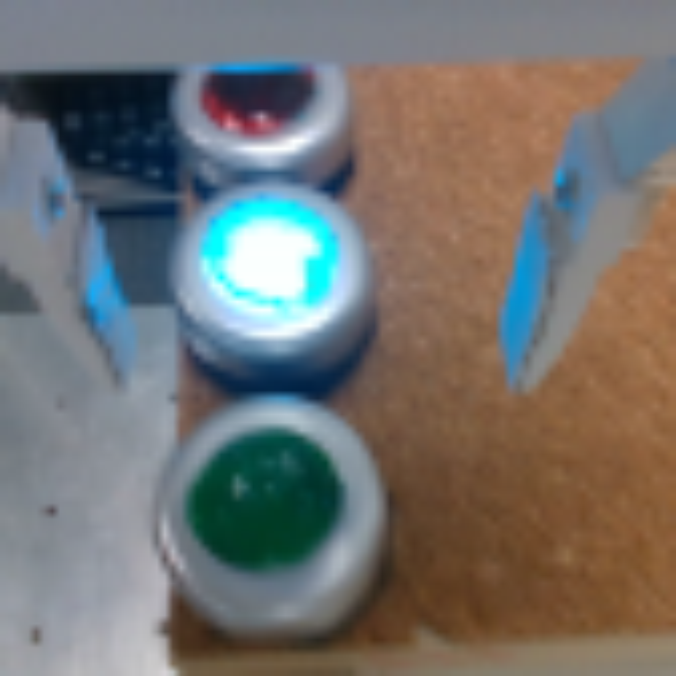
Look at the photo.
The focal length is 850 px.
- Work out whether the spot at pixel <502, 237> or the spot at pixel <615, 494> is the more distant one.
= spot at pixel <502, 237>
- Work out whether the spot at pixel <462, 527> or the spot at pixel <454, 229> is the more distant one.
= spot at pixel <454, 229>
- Work out whether the spot at pixel <591, 519> or the spot at pixel <511, 164> is the more distant one.
= spot at pixel <511, 164>
- Say how far the spot at pixel <511, 164> is from the spot at pixel <502, 237>. In cm, please. Leave out the unit.
= 3.6
- Can you tell how far the spot at pixel <390, 325> is from the camera? In cm, please. Leave out the unit.
= 31.1
- The spot at pixel <591, 519> to the spot at pixel <462, 527>, how far? In cm, please. Leave out the unit.
= 4.1
